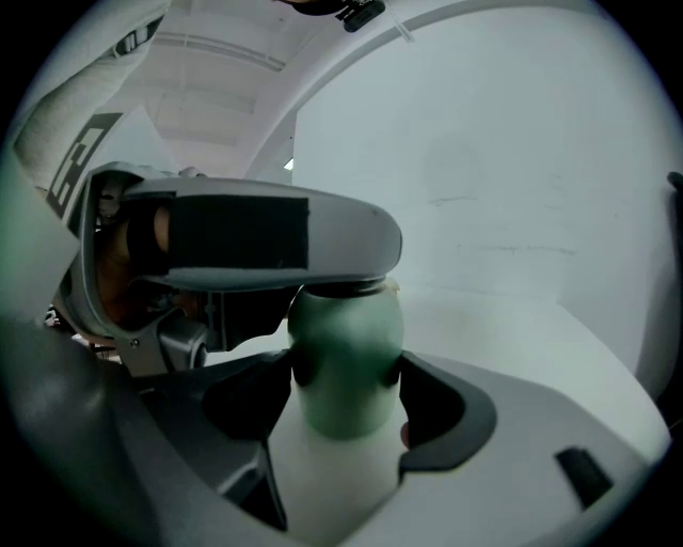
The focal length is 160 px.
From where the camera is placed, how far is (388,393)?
0.090 metres

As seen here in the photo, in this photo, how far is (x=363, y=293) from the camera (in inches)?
3.37

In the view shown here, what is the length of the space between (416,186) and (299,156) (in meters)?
0.983

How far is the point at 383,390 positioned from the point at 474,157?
0.636m

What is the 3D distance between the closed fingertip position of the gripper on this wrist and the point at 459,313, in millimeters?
304

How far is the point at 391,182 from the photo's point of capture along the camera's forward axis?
22.81 inches

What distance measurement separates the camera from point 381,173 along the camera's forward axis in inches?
23.77

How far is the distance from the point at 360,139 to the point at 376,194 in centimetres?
32.5

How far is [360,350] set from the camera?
7.8cm

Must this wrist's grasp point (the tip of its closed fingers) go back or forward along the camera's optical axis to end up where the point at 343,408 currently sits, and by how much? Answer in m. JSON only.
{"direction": "back", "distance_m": 0.023}

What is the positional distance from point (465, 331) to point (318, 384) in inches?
9.99

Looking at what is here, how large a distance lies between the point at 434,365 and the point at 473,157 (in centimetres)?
61.2

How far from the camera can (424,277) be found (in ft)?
1.736

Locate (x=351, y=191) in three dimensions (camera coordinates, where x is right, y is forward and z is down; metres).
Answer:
(0.030, 0.727, -0.389)

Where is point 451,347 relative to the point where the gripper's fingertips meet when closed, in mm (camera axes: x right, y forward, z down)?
(153, 79, 50)

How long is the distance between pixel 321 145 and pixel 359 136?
0.317 metres

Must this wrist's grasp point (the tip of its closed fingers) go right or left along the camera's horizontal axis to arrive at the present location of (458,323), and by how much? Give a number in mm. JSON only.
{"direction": "right", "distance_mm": 212}

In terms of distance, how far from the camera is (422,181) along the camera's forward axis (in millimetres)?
495

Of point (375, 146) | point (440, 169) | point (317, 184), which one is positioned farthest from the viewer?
point (317, 184)

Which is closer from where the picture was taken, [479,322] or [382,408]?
[382,408]

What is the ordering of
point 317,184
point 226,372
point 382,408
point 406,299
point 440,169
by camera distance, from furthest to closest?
point 317,184 > point 440,169 > point 406,299 > point 382,408 > point 226,372

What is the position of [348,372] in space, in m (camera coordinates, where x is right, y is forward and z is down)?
(0.002, 0.079, 0.054)

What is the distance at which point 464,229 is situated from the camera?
16.58 inches

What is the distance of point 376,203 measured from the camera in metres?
0.641

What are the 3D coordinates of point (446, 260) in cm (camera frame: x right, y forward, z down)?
(32.7, 47.1, -4.0)

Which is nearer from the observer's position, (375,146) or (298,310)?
(298,310)

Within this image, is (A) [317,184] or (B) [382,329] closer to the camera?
(B) [382,329]
